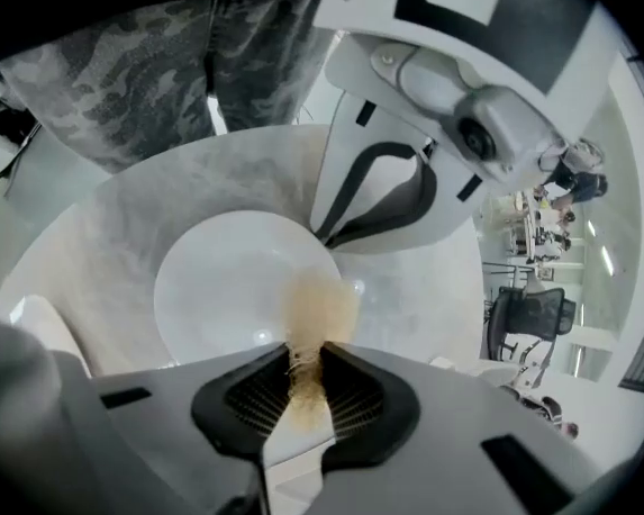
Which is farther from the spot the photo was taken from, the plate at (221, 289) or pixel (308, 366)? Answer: The plate at (221, 289).
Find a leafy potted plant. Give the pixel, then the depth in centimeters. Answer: Not in view.
